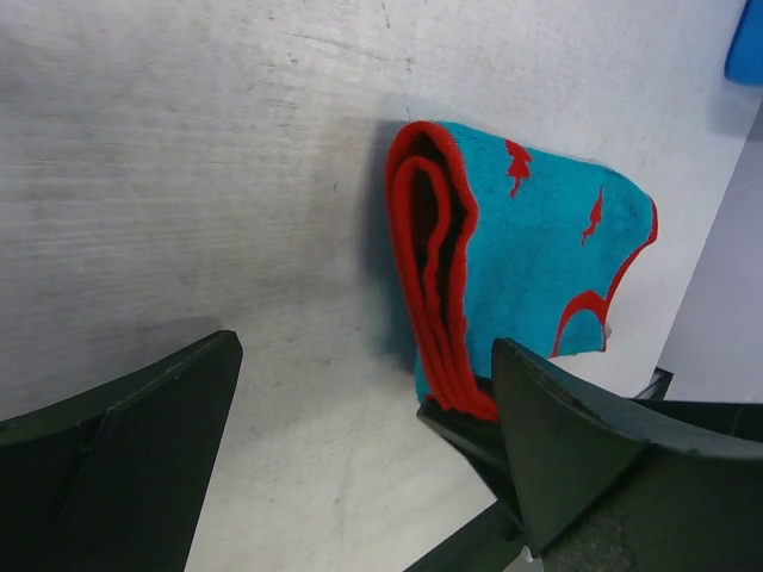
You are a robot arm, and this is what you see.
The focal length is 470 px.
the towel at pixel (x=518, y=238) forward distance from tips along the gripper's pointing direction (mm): 67
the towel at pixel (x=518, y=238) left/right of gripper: right
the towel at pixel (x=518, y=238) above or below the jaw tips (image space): above
